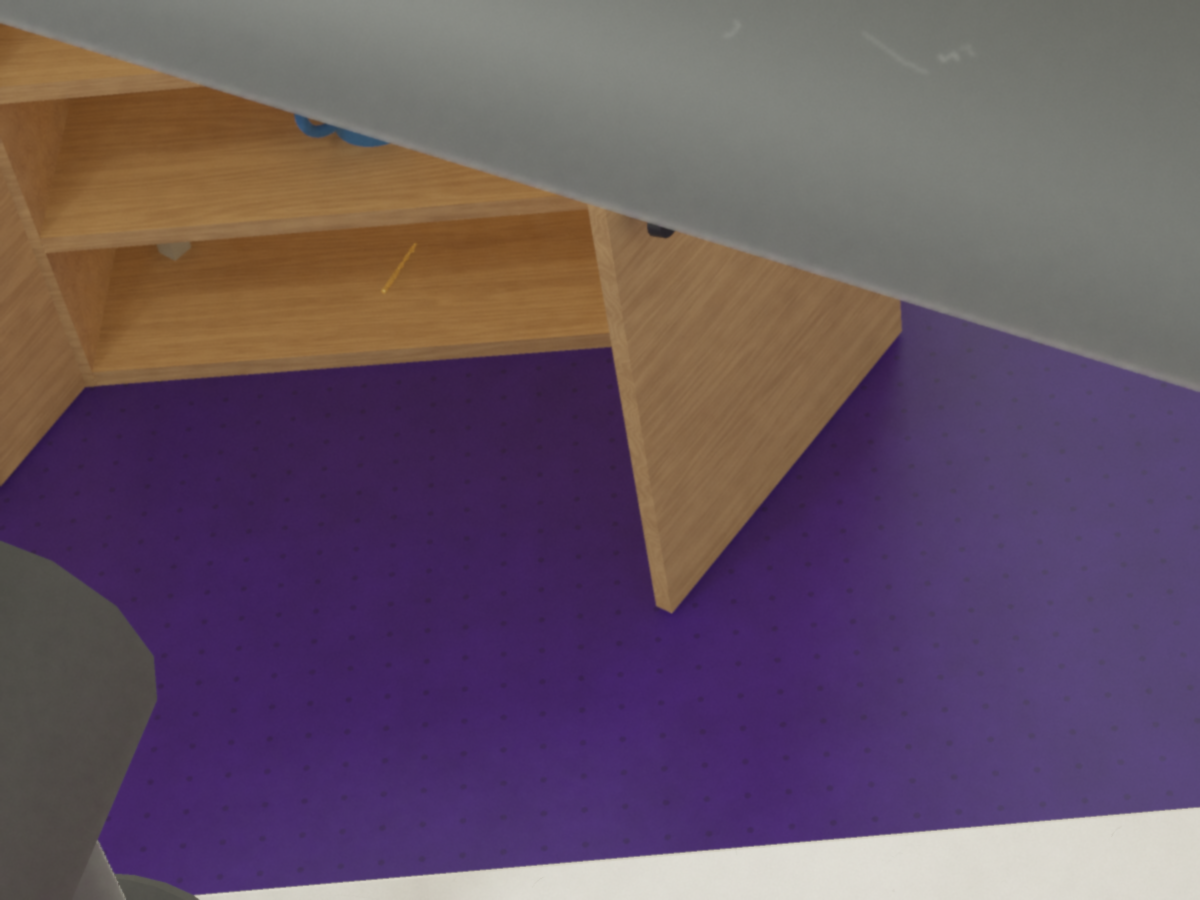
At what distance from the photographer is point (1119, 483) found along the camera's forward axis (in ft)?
6.55

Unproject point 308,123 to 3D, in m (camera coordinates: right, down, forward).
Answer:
(-0.228, -0.255, 2.061)

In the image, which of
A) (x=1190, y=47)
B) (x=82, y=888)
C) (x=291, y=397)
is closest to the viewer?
(x=1190, y=47)

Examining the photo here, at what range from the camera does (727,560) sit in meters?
1.99

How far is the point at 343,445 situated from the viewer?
2.12m

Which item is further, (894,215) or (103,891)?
(103,891)

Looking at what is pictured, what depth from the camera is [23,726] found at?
0.62 m

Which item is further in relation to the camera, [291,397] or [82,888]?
[291,397]

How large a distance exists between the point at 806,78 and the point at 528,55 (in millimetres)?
37

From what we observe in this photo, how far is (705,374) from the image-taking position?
6.102 feet

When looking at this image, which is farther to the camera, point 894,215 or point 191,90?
point 191,90

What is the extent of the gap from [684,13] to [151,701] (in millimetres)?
370

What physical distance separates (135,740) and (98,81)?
1355 millimetres

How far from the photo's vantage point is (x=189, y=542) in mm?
2071

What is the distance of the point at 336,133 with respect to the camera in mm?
2111

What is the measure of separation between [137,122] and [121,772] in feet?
5.10

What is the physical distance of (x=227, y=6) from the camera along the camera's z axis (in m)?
0.36

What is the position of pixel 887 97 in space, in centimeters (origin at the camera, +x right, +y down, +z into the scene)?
(3.7, -4.6, 34.3)

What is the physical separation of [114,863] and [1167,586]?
2.578 ft

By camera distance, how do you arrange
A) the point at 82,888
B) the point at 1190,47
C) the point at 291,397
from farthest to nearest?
1. the point at 291,397
2. the point at 82,888
3. the point at 1190,47

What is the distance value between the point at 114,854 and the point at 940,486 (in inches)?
26.51

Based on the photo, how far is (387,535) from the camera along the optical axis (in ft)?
6.73

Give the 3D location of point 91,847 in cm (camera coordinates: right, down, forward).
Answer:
(-12.4, 9.7, 64.6)
